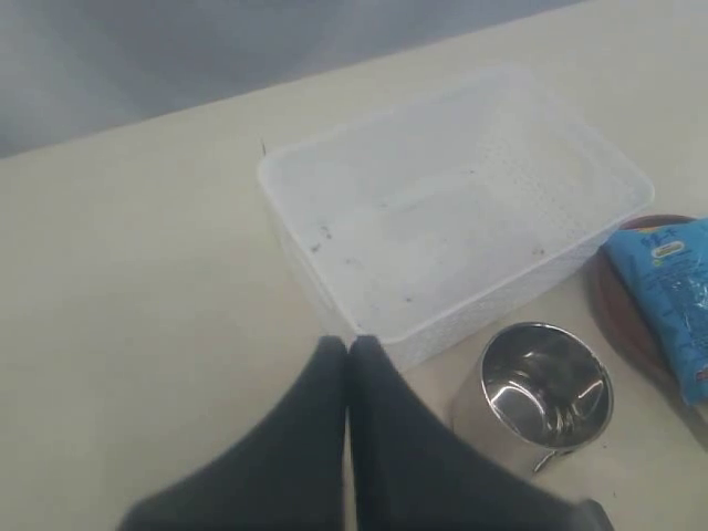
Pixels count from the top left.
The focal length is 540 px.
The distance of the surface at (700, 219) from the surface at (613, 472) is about 18.6 cm.
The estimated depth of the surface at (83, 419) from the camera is 34.7 cm.
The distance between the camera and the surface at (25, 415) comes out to 34.8 cm.
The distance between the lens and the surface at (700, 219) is 38.4 cm.
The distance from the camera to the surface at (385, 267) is 40.7 cm.
